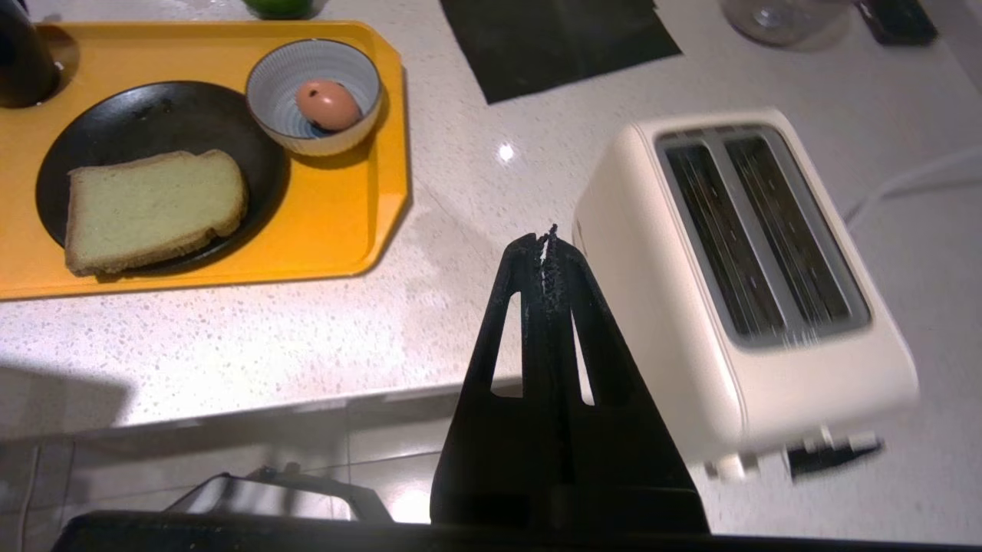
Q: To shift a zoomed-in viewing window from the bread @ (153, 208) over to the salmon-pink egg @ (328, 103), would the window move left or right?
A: right
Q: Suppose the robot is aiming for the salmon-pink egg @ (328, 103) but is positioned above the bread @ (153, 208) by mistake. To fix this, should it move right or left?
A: right
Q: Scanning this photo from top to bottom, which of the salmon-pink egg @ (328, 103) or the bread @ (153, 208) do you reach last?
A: the bread
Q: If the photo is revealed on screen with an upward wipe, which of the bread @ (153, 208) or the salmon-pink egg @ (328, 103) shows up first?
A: the bread
